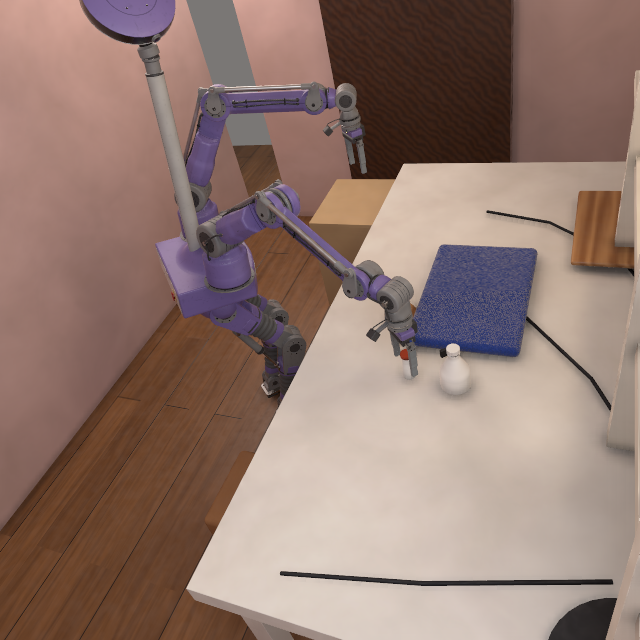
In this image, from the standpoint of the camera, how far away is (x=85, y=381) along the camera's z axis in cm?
279.0

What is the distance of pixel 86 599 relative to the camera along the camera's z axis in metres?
2.132

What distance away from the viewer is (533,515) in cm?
128.0

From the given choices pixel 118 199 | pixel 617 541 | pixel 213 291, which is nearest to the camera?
pixel 617 541

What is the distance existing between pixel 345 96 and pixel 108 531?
1.842 meters

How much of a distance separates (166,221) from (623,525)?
265.6cm

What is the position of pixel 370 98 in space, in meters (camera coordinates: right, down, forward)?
(0.258, -1.130, 3.024)

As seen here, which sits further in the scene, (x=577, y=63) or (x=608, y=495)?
(x=577, y=63)

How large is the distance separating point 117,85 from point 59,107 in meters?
0.388

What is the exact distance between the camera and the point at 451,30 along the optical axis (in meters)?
2.670

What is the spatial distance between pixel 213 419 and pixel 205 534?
561 millimetres

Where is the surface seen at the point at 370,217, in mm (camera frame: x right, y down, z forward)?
(224, -455, 2632)

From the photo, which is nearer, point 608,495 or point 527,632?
point 527,632

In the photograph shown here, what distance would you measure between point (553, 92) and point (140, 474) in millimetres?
2539

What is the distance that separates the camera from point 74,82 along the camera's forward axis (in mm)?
2569

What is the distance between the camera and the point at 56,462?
265.6cm

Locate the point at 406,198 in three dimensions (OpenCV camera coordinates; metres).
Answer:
(0.342, -0.481, 2.347)

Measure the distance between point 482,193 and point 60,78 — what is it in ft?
5.943

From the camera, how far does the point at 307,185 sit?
363.4 cm

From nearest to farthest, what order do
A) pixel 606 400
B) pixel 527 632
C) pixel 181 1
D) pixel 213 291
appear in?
pixel 527 632
pixel 606 400
pixel 213 291
pixel 181 1

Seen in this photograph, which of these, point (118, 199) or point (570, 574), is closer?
point (570, 574)

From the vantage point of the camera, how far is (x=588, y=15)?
2.515 meters

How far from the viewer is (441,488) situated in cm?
137.2
